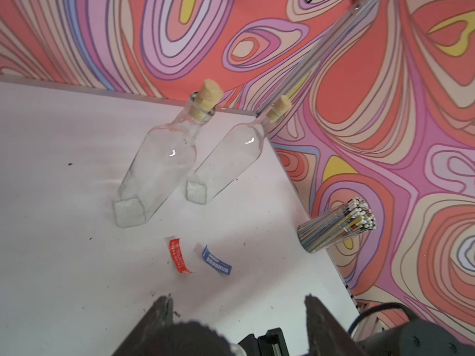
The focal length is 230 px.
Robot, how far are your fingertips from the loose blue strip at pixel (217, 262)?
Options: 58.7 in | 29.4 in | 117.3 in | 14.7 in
14.7 in
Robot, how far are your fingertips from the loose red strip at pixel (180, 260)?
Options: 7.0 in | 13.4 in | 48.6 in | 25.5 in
13.4 in
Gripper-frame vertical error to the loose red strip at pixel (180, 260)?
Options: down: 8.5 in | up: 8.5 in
down: 8.5 in
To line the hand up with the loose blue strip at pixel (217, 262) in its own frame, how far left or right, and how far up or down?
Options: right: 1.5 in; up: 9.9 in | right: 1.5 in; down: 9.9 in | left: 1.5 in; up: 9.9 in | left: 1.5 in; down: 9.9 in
left: 1.5 in; down: 9.9 in
